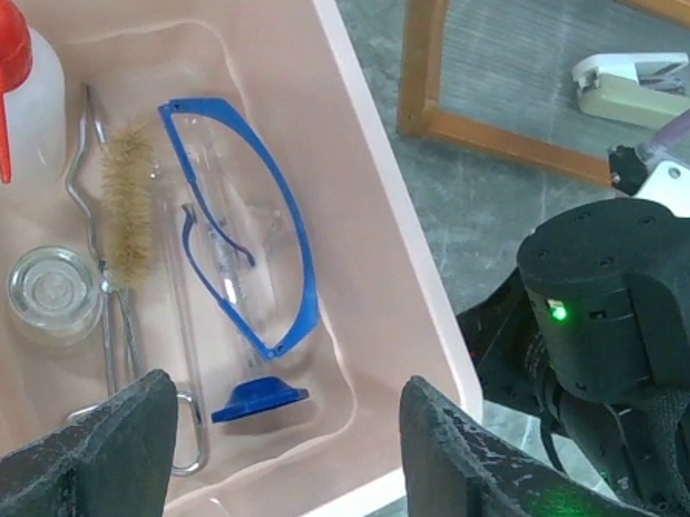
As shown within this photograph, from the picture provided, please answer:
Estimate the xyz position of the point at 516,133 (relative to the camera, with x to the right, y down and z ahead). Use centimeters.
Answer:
(13.1, -9.5, 52.5)

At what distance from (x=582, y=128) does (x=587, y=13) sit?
0.348 ft

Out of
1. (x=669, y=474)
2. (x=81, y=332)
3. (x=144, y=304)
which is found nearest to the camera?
(x=669, y=474)

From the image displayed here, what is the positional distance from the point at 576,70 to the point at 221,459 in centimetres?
38.8

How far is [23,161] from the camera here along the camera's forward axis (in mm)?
327

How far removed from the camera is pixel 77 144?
0.392 m

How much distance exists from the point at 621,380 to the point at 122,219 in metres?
0.263

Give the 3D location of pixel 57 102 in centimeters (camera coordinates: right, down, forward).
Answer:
(-13.6, -7.3, 31.3)

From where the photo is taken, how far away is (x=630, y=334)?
0.238 m

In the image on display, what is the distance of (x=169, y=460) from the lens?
13.5 centimetres

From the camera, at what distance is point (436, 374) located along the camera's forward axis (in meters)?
0.309

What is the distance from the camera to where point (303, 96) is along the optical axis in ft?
1.118

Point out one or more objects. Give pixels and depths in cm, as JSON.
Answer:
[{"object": "pink tub", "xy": [357, 193], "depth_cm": 32.5}, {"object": "wooden shelf", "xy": [525, 147], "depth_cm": 49.6}]

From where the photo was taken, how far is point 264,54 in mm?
363

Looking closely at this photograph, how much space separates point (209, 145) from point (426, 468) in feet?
1.122

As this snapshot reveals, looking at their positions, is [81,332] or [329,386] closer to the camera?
[81,332]

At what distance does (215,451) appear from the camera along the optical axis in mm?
379

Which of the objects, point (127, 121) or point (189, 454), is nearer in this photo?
point (189, 454)
